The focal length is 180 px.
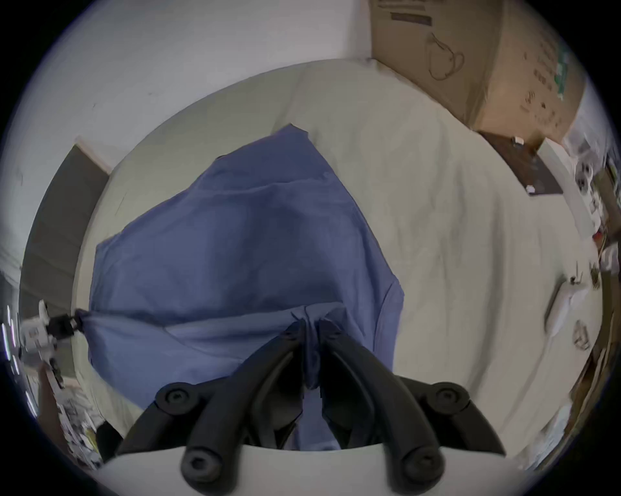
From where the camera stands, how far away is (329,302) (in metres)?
0.16

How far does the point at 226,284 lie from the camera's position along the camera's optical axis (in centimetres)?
18.7

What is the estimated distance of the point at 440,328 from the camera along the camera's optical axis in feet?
0.41

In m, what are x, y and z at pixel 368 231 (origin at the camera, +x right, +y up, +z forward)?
(0.057, 0.016, 0.174)

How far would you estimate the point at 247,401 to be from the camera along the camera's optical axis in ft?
0.14

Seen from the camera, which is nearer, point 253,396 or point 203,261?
point 253,396

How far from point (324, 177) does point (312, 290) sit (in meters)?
0.13

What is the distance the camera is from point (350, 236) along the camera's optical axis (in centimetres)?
17.8

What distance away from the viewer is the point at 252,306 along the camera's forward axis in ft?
0.57

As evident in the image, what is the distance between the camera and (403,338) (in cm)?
13.1

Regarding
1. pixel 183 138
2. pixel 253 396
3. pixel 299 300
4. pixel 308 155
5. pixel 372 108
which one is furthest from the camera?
pixel 183 138

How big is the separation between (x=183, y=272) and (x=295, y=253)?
153 mm

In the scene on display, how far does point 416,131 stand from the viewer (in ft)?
0.72

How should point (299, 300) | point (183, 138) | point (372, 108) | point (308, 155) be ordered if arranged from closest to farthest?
point (299, 300) < point (308, 155) < point (372, 108) < point (183, 138)

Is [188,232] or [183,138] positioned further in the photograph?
[183,138]

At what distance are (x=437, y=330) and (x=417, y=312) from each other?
0.03m

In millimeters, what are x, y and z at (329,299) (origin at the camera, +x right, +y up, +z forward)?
(17, -47, 162)

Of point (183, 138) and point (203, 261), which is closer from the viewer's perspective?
point (203, 261)

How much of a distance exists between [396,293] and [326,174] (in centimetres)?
15.1

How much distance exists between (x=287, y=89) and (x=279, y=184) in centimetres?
34.5

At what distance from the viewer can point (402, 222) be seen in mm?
170

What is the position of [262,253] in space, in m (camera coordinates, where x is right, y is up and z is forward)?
(-0.051, -0.006, 0.192)

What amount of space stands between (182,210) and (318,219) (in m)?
0.21
